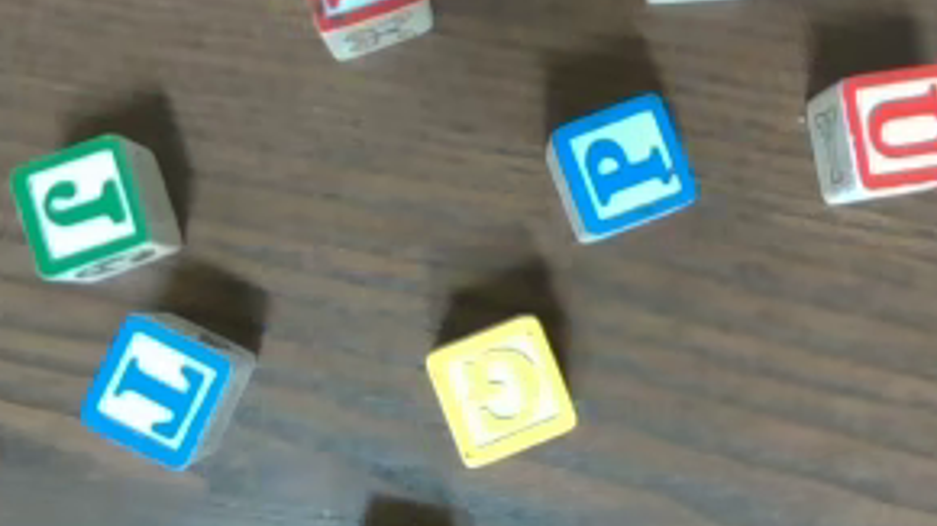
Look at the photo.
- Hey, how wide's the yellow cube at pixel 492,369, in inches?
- That'd be about 1.2 in.
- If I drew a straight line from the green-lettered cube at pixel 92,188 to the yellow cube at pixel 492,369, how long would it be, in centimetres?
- Somewhere around 11.1 cm.
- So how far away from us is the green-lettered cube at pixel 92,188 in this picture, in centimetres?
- The green-lettered cube at pixel 92,188 sits about 26.6 cm away.
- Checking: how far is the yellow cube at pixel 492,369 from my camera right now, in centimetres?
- Somewhere near 26.2 cm.
